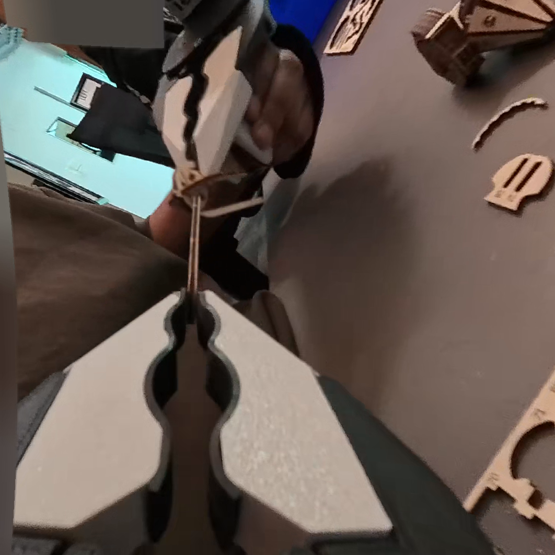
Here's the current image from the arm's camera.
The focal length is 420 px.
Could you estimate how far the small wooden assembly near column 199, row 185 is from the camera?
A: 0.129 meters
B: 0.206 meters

B: 0.206 meters

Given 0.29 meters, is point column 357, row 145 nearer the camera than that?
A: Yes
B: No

B: No

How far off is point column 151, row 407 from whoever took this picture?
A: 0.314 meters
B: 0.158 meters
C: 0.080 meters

C: 0.080 meters

